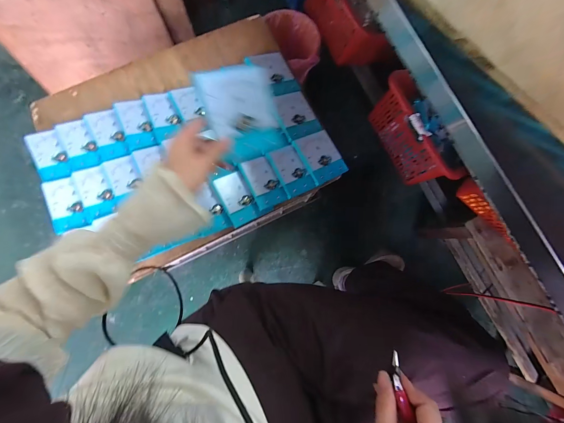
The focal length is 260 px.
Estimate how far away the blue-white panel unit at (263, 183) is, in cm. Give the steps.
Edge pixels: (251, 159), (274, 207)
Physical span ~ 11.5 cm
Apparent span = sqrt((274 - 251)**2 + (207 - 159)**2) = 53 px
Distance from the camera = focal length * physical span / apparent span = 260 * 11.5 / 53 = 56.4 cm
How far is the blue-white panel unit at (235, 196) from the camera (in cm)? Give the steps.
Edge pixels: (224, 175), (248, 222)
Physical span ~ 11.3 cm
Apparent span = sqrt((248 - 224)**2 + (222 - 175)**2) = 53 px
Distance from the camera = focal length * physical span / apparent span = 260 * 11.3 / 53 = 55.4 cm
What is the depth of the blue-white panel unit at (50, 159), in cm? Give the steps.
Edge pixels: (38, 132), (59, 178)
Physical span ~ 10.9 cm
Apparent span = sqrt((59 - 38)**2 + (178 - 132)**2) = 51 px
Distance from the camera = focal length * physical span / apparent span = 260 * 10.9 / 51 = 55.6 cm
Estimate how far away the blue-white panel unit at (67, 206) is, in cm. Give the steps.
Edge pixels: (57, 180), (72, 229)
Physical span ~ 10.8 cm
Apparent span = sqrt((72 - 57)**2 + (229 - 180)**2) = 51 px
Distance from the camera = focal length * physical span / apparent span = 260 * 10.8 / 51 = 55.1 cm
